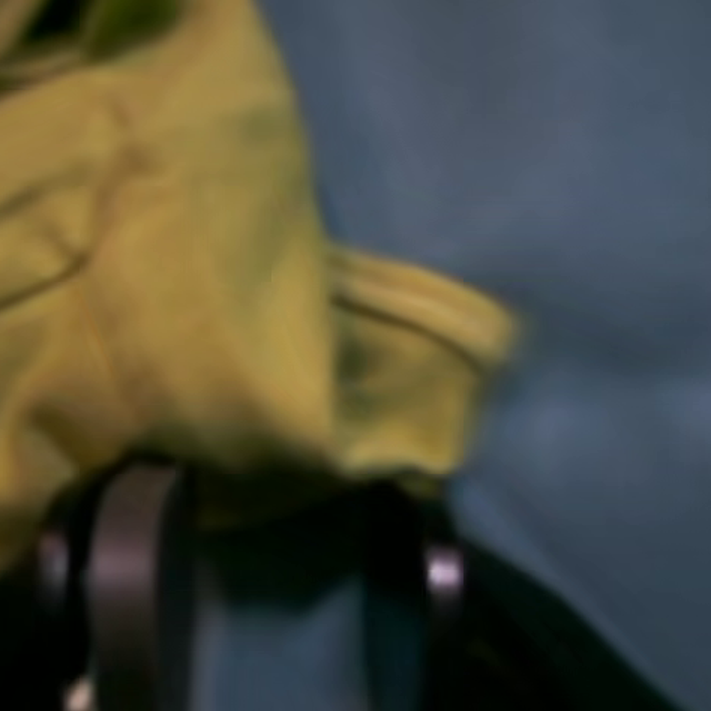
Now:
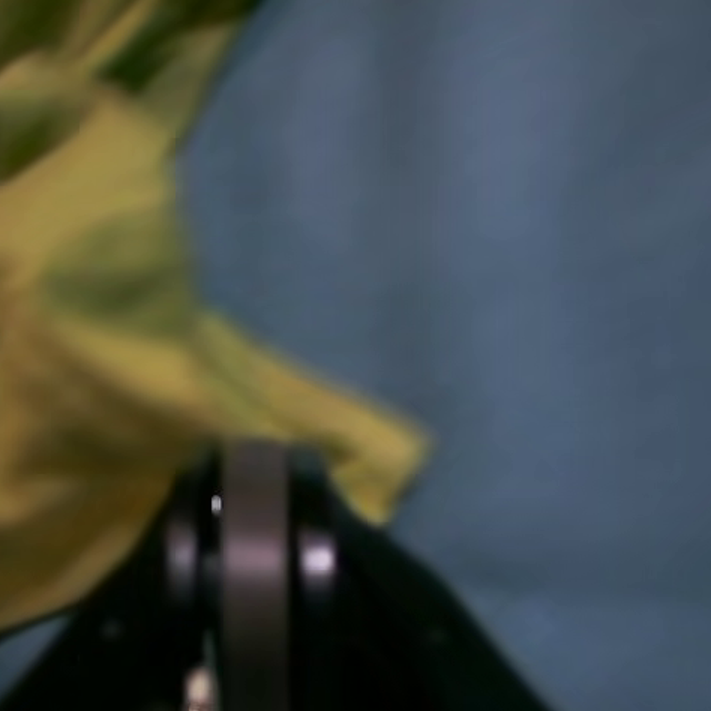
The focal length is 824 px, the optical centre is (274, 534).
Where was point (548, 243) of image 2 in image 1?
out of view
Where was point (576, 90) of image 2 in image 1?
out of view
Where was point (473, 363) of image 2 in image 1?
[623, 78]
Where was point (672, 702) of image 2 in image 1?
out of view
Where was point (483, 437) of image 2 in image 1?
[645, 163]
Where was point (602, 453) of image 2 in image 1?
out of view
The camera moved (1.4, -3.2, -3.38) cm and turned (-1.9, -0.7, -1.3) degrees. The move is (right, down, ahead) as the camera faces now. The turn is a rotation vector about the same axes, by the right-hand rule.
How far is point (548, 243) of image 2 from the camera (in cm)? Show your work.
Same point in image 1: out of view, so can't triangulate
Depth by eye ≈ 12.8 cm
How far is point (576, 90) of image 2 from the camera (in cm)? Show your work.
Same point in image 1: out of view, so can't triangulate
Depth by eye ≈ 12.9 cm
